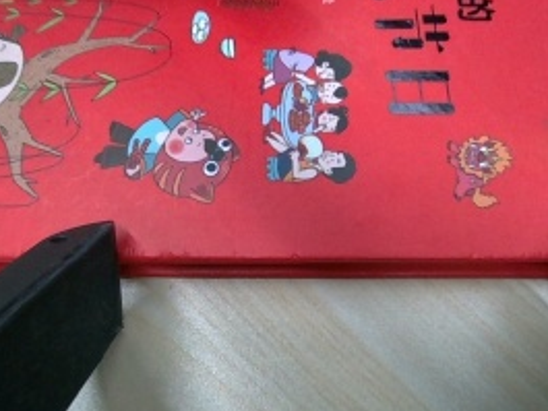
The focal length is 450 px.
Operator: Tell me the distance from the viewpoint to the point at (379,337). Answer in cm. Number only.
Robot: 10.2
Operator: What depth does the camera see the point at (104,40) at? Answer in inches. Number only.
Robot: 4.2
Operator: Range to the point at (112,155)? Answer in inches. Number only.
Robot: 3.9
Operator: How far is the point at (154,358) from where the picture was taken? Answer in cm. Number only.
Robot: 9.3
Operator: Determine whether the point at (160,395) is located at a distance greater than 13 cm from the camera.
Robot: no
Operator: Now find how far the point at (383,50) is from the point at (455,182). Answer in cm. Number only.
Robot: 3.7
